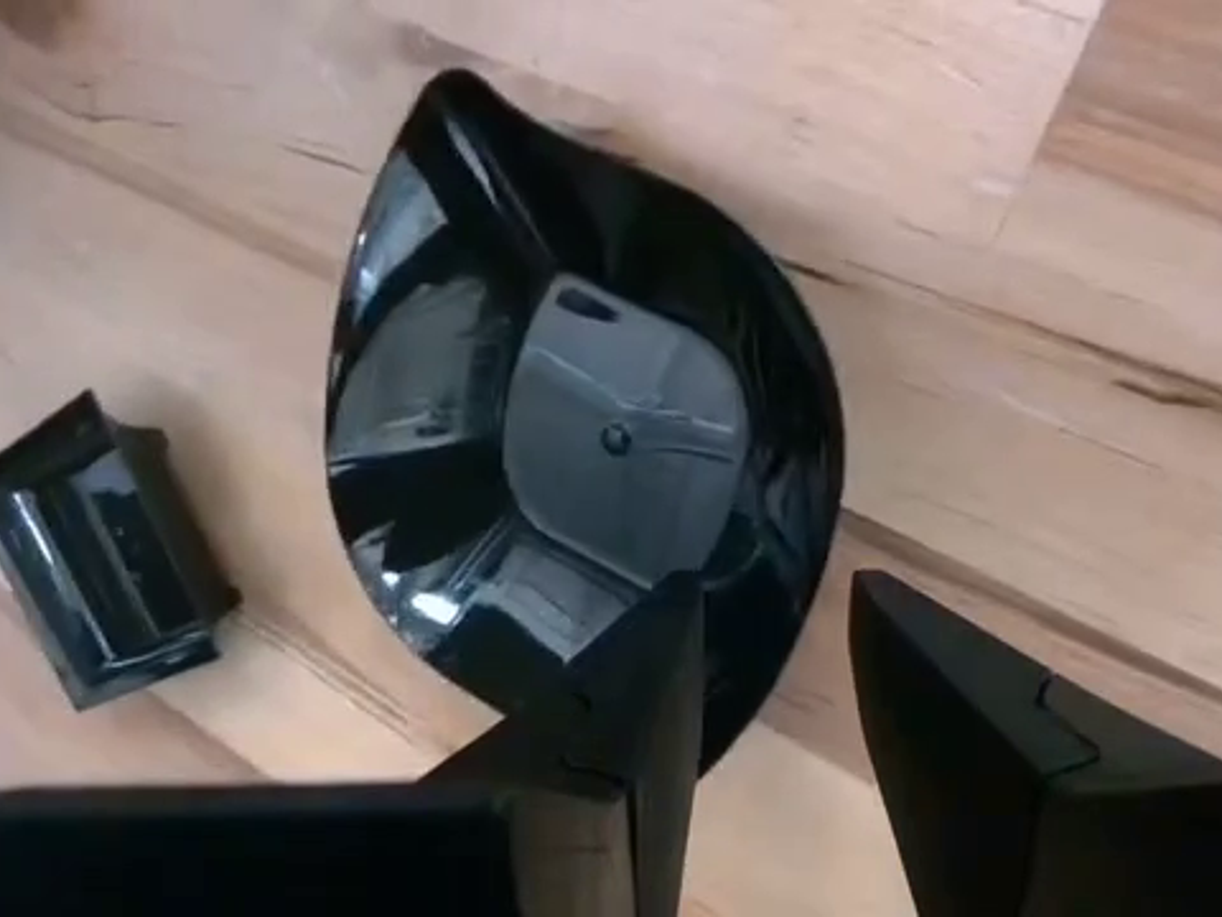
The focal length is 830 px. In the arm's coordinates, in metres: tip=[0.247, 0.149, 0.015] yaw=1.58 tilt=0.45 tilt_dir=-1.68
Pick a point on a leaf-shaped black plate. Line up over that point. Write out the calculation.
Leaf-shaped black plate: at (579, 459)
Spot straight below the gripper: (802, 582)
Offset right in the image ≈ -0.035 m
Offset up in the image ≈ 0.013 m
Image right, in the arm's axes = (cos(yaw), sin(yaw)) = (cos(1.58), sin(1.58)) = (-0.009, 1.000)
Image up, in the arm's axes = (-sin(yaw), cos(yaw)) = (-1.000, -0.009)
Move = offset right * image right + offset up * image up = -0.035 * (-0.009, 1.000) + 0.013 * (-1.000, -0.009) = (-0.013, -0.035) m
Goal = tip + move = (0.247, 0.149) + (-0.013, -0.035) = (0.234, 0.114) m
Length of the move = sqrt((-0.013)^2 + (-0.035)^2) = 0.037 m
Lined up already (within 0.02 m)? 0.037 >= 0.02, so no
